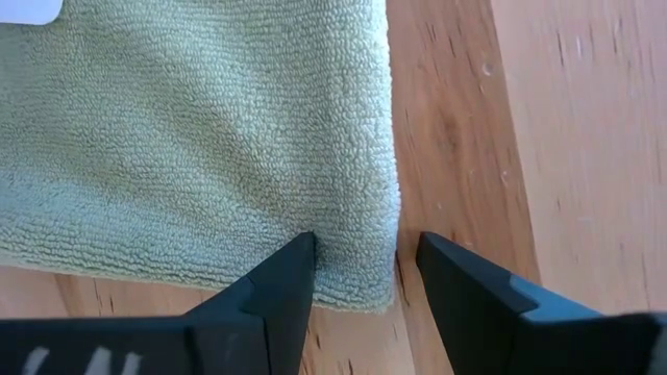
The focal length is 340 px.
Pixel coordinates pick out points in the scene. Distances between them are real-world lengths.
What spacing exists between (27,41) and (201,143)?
74 mm

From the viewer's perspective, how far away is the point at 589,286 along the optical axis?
0.322 feet

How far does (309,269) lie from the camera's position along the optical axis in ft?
0.294

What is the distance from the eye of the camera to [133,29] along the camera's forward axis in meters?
0.111

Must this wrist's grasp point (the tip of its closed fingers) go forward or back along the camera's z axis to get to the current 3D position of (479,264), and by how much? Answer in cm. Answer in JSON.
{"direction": "back", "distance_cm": 2.9}

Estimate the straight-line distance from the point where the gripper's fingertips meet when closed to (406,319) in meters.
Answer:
0.027

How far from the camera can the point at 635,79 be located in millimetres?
90

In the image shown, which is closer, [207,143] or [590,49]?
[590,49]

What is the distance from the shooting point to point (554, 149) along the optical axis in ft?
0.314

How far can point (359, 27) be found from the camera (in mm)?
100

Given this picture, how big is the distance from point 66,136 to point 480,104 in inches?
5.55

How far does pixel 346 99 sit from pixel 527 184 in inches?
2.33

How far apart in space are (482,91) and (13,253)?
0.166m

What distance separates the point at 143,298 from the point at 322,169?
8.8cm

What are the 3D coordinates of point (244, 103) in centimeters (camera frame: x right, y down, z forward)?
(-3.0, -2.7, 10.9)

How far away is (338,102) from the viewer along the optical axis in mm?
104

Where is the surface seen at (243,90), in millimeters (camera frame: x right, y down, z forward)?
(-30, -32, 109)

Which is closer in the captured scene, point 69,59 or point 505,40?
point 505,40

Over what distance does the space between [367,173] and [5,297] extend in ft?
0.531

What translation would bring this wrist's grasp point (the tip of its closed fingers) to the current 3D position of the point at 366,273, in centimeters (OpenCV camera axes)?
(-0.1, 0.8, -0.3)

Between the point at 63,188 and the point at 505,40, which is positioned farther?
the point at 63,188

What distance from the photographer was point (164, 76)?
112 millimetres

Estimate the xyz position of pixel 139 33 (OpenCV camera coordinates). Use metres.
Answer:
(-0.066, -0.052, 0.111)

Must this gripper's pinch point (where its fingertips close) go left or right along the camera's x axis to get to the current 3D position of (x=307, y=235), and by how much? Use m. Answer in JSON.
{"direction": "left", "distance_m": 0.019}

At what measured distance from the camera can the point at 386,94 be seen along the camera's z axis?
3.98 inches
